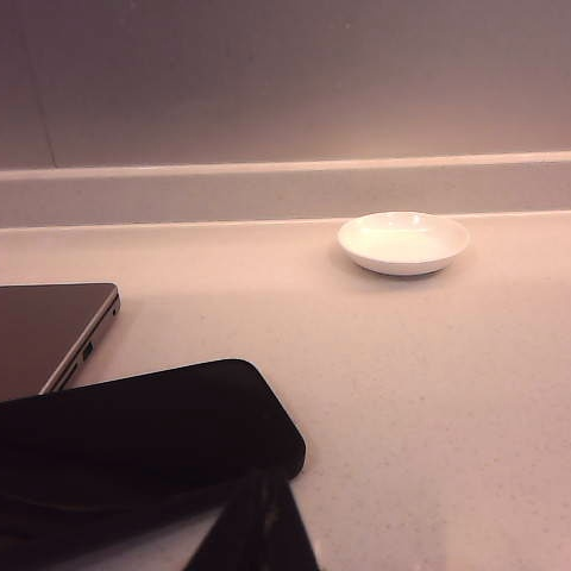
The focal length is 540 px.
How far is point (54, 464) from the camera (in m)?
0.232
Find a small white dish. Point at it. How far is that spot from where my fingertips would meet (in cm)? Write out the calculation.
Where the fingertips would meet: at (269, 494), depth ≈ 9.6 cm
Small white dish: at (405, 242), depth ≈ 44.7 cm
Forward = object depth - fingertip depth = 44.7 - 9.6 = 35.1 cm
Right of the fingertips ≈ 8.0 cm
Down from the fingertips ≈ -7.2 cm
Total distance = √(forward² + right² + down²) = √(35.1² + 8.0² + (-7.2)²) = 36.7 cm
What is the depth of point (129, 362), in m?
0.316
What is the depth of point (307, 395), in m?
0.285
